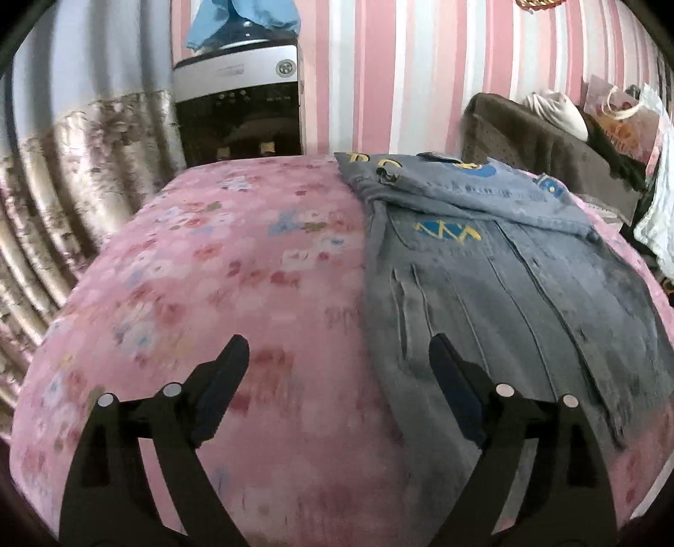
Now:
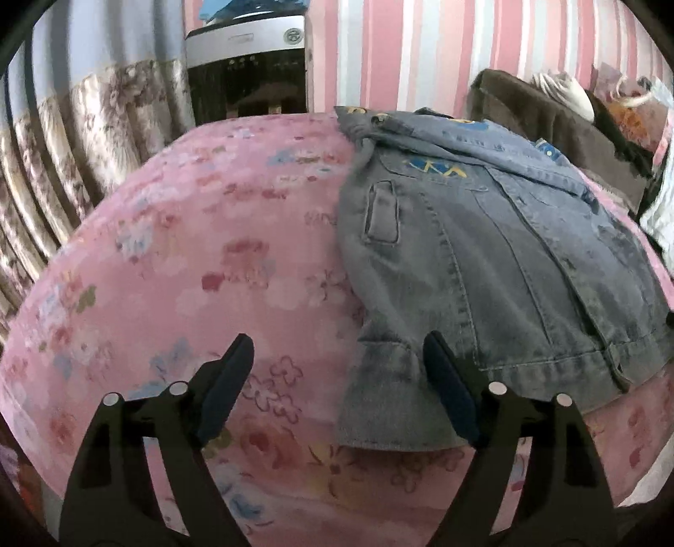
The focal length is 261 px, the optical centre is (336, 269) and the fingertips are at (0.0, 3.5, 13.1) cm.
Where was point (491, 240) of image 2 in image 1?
[513, 324]
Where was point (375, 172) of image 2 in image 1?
[393, 249]
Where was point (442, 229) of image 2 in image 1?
[469, 324]
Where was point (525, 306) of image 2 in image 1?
[545, 395]
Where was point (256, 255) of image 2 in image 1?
[280, 372]
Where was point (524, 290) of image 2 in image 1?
[545, 382]
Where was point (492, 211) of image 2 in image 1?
[511, 284]
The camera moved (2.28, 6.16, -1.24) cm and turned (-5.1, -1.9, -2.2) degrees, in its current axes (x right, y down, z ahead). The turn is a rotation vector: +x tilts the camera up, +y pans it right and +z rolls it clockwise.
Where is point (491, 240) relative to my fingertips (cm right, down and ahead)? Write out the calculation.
Same point in image 1: (513, 324)
Lens distortion: too large to triangulate
Depth ≈ 18.5 cm
Right of the camera ≈ 12.7 cm
Down from the camera ≈ -2.4 cm
Offset = (right, down, depth) - fingertips = (12.7, -2.4, 18.5) - (0.0, 3.5, 13.1) = (12.7, -5.9, 5.4) cm
Between the fingers? no
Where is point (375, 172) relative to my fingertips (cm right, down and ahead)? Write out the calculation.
Same point in image 1: (393, 249)
Lens distortion: too large to triangulate
Depth ≈ 25.1 cm
Right of the camera ≈ 4.0 cm
Down from the camera ≈ -9.9 cm
Offset = (right, down, depth) - fingertips = (4.0, -9.9, 25.1) - (0.0, 3.5, 13.1) = (4.0, -13.4, 12.0) cm
Between the fingers? no
